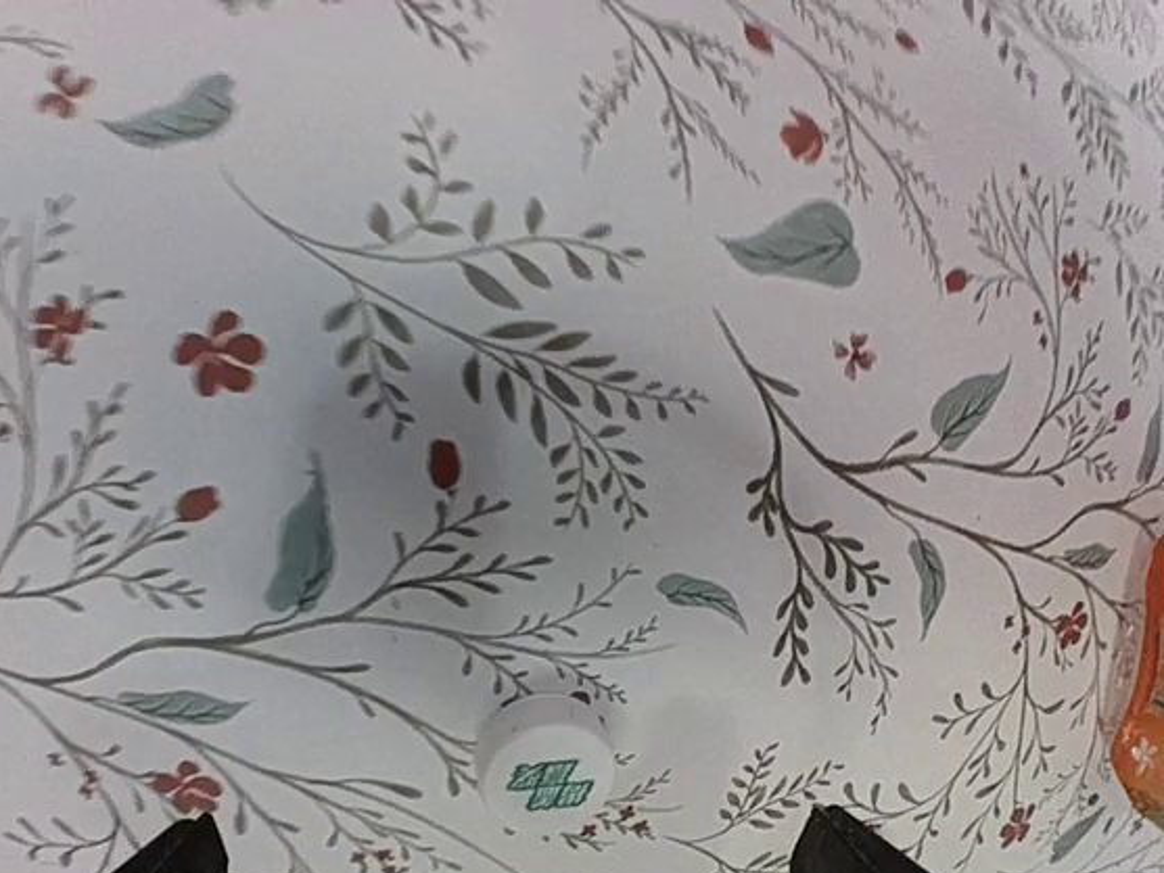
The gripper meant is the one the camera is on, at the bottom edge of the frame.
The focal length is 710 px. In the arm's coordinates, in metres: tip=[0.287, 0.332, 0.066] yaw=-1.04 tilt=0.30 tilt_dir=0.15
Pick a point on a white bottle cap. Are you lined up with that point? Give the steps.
White bottle cap: pixel (544, 750)
Spot straight below the gripper: (475, 703)
Offset right in the picture ≈ 0.013 m
Offset up in the picture ≈ -0.005 m
Picture right, in the arm's axes = (cos(yaw), sin(yaw)) = (cos(-1.04), sin(-1.04)) = (0.506, -0.862)
Picture up, in the arm's axes = (-sin(yaw), cos(yaw)) = (0.862, 0.506)
Move = offset right × picture right + offset up × picture up = 0.013 × (0.506, -0.862) + (-0.005) × (0.862, 0.506) = (0.002, -0.014) m
Goal = tip + move = (0.287, 0.332) + (0.002, -0.014) = (0.289, 0.318) m
Length of the move = √(0.002² + (-0.014)²) = 0.014 m
Lined up (within 0.02 m)? 0.014 < 0.02, so yes
